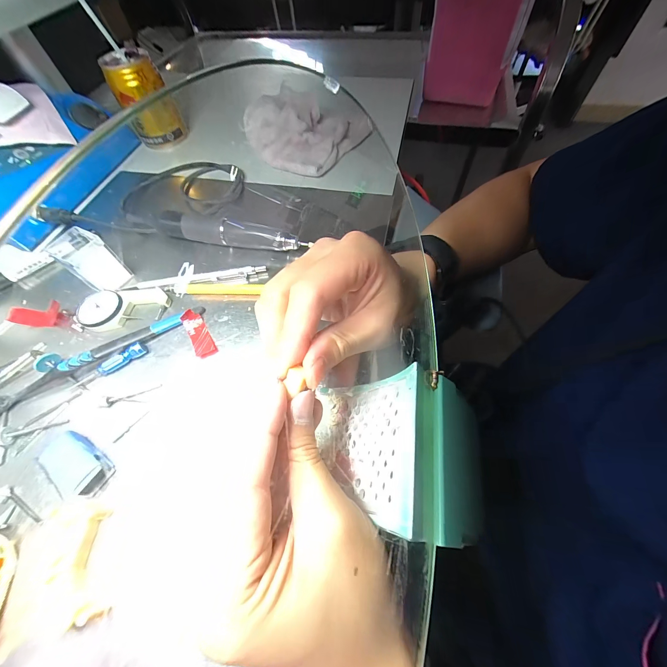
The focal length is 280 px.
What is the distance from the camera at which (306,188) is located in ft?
1.12

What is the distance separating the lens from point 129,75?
339 mm

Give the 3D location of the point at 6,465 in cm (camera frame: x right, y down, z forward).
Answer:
(-23.0, 9.3, 19.9)

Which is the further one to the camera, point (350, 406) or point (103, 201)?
point (103, 201)

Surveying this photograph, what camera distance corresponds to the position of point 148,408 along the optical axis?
21.5 cm

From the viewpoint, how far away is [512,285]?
1.087 feet

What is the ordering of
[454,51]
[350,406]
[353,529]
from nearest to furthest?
[353,529] → [350,406] → [454,51]

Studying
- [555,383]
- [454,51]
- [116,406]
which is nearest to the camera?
[116,406]

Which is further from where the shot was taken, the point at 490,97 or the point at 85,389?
the point at 490,97

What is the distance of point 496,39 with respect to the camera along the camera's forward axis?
610 millimetres

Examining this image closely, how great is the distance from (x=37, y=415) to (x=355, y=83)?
616 millimetres

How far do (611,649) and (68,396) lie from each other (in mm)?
425

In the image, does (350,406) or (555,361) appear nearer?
(350,406)

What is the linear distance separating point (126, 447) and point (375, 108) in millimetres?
669

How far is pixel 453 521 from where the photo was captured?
0.13 m

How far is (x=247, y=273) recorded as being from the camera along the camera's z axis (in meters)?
0.27

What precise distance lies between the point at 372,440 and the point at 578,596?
22.7 centimetres

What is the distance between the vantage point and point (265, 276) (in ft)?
0.91

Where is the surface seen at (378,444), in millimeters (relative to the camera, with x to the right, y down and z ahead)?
(24, 59, 151)

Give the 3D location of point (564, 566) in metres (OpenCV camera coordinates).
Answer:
(0.189, 0.191, 0.231)

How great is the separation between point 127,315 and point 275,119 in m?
0.28

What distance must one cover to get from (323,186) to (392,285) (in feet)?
0.77

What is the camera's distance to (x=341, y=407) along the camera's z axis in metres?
0.20
